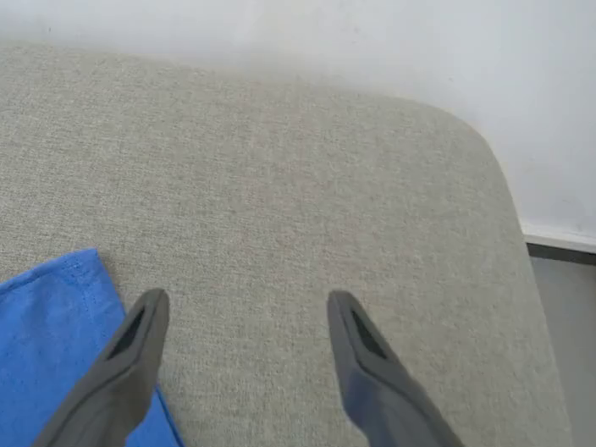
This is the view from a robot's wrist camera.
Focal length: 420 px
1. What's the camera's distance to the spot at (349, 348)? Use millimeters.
87 millimeters
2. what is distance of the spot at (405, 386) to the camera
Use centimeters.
7.6 centimeters
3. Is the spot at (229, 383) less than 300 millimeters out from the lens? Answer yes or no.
yes
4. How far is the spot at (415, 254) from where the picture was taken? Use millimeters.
298 millimeters
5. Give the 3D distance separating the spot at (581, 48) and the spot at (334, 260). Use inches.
14.2 inches
